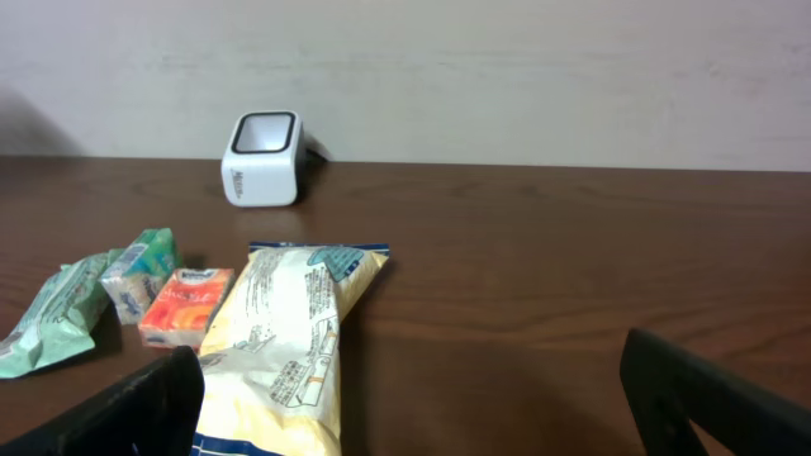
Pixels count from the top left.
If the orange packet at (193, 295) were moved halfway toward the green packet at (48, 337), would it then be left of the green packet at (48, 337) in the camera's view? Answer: no
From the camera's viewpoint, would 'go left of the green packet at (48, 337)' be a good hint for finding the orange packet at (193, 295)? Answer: no
